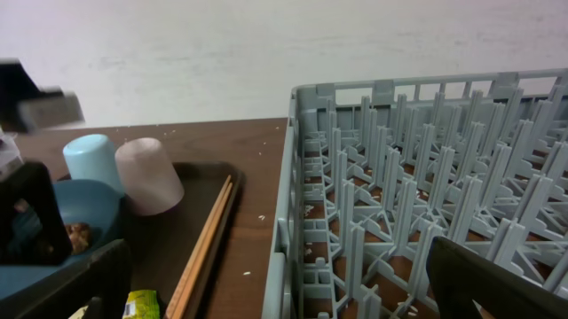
Do we move right or left to line up with the brown serving tray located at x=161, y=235? left
Is the light-blue bowl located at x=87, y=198 on the left or right of the gripper as seen in the photo? left
remaining fingertip advance to the brown serving tray? about 0.200 m
how far ahead of the gripper tips is the light-blue bowl along its axis about 0.236 m
